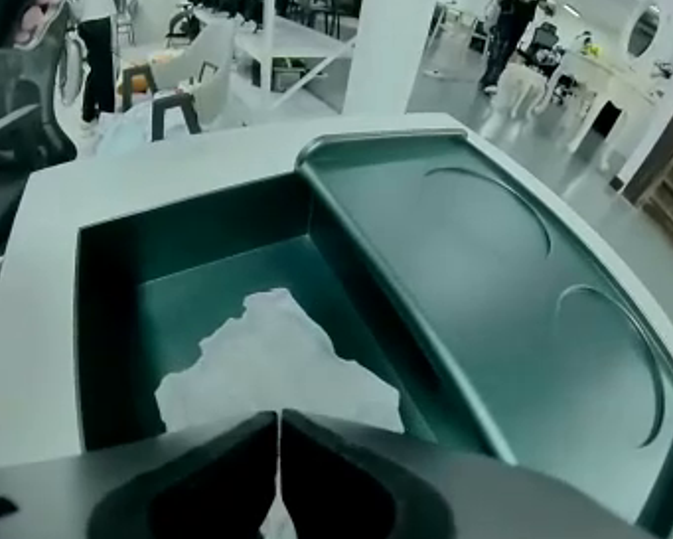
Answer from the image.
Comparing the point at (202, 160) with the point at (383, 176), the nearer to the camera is the point at (383, 176).
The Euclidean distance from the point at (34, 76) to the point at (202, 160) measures 40 inches.
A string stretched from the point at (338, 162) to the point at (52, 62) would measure 48 inches.
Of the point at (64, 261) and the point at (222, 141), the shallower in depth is the point at (64, 261).
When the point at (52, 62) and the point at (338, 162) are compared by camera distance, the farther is the point at (52, 62).
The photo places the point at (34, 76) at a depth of 22 inches.
